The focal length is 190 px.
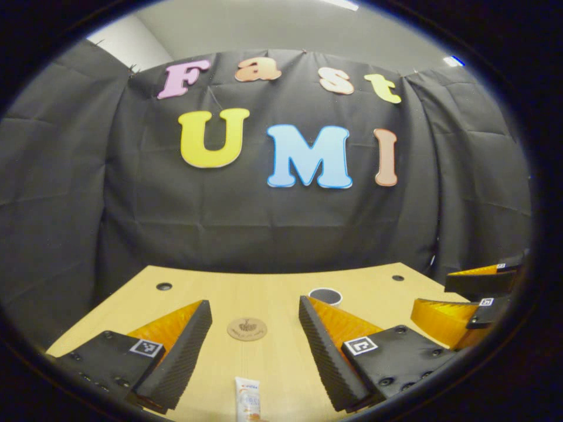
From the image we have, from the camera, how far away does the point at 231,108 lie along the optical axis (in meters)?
0.68

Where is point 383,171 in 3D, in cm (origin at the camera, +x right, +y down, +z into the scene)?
(48.0, -20.4, 76.0)

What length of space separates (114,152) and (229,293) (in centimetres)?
90.1

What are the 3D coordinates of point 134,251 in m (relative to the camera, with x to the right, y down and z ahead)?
(-0.688, 0.223, 0.670)

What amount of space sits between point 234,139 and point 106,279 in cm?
109.4

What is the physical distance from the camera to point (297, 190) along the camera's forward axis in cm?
75.0

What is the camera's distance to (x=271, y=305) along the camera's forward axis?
45.8 centimetres

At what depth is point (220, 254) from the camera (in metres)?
0.74

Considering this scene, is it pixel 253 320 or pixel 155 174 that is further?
pixel 155 174

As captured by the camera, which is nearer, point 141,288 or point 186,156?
point 141,288

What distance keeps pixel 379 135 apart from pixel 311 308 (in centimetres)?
90.6

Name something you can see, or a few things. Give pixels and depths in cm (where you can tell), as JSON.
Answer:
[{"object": "coaster", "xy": [247, 328], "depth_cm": 34.6}, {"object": "toothpaste", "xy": [247, 400]}]

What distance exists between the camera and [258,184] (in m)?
0.74

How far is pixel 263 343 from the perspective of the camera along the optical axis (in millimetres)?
300

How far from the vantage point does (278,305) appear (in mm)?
459

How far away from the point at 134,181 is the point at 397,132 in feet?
4.20

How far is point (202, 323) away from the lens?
0.321ft

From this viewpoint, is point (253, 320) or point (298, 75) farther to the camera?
point (298, 75)
